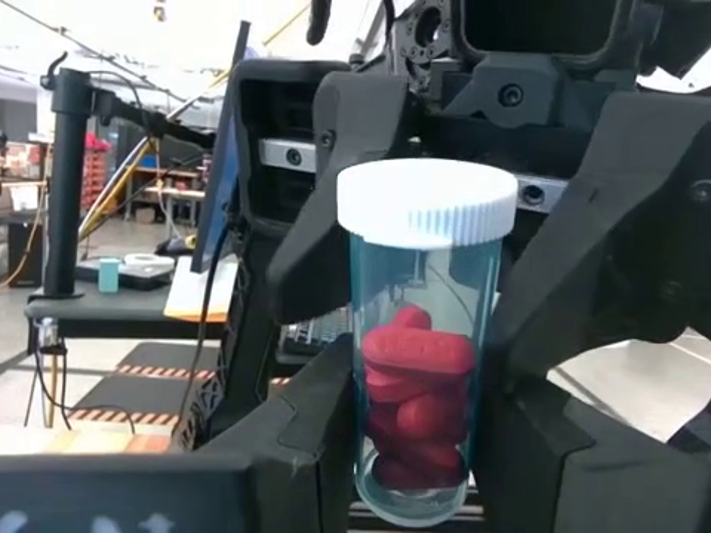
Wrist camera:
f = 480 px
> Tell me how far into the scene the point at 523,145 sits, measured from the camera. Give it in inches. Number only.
5.5
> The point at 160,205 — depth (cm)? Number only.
539.2
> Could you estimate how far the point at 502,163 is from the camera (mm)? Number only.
142
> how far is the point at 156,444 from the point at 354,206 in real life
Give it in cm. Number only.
73.7
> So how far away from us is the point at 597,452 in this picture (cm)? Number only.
5.7
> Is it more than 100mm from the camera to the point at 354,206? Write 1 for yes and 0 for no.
0
